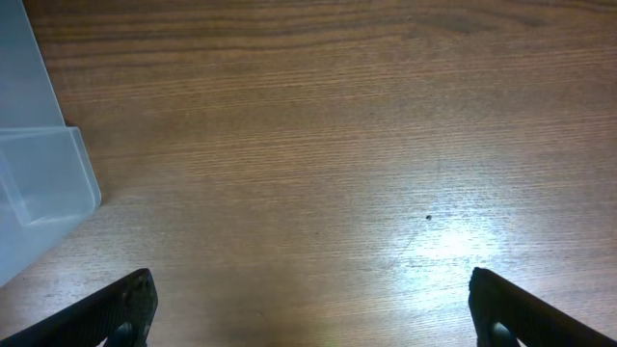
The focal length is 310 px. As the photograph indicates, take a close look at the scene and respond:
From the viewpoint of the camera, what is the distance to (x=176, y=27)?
0.752 ft

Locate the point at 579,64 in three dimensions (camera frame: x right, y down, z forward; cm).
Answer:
(21.3, -8.4, 24.0)

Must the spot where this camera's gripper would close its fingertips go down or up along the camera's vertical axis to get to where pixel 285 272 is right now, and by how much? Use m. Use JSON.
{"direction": "down", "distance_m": 0.056}

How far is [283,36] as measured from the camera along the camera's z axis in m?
0.232

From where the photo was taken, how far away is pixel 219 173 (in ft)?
0.850

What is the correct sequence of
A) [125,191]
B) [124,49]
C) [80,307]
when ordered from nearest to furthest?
[80,307]
[124,49]
[125,191]

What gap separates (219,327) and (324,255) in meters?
0.126

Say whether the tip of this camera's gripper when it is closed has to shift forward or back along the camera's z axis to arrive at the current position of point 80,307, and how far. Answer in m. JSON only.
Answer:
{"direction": "back", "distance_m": 0.024}

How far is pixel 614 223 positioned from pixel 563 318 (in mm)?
307

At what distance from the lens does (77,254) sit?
27.7 centimetres

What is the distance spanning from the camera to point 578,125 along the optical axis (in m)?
0.253

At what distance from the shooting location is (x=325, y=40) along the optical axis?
0.233 m

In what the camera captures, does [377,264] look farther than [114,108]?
Yes

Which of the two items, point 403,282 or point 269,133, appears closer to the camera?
point 269,133

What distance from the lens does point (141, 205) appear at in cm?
26.5

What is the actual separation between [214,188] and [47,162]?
0.449 feet

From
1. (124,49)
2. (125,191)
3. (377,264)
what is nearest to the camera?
(124,49)

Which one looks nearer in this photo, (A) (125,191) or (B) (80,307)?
(B) (80,307)

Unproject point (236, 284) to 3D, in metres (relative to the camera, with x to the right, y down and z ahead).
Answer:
(-0.063, 0.103, 0.287)

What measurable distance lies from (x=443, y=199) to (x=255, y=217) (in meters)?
0.162

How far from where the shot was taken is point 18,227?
0.268 meters

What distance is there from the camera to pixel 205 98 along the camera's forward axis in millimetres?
243

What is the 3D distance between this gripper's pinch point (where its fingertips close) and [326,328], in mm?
237

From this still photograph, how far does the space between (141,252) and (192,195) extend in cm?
7.4

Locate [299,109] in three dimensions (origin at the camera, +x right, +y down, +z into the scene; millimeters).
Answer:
(-5, -50, 246)

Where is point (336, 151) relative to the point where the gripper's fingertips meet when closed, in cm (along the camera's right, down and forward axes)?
(2.6, -5.2, 16.1)

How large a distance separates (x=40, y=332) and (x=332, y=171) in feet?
0.701
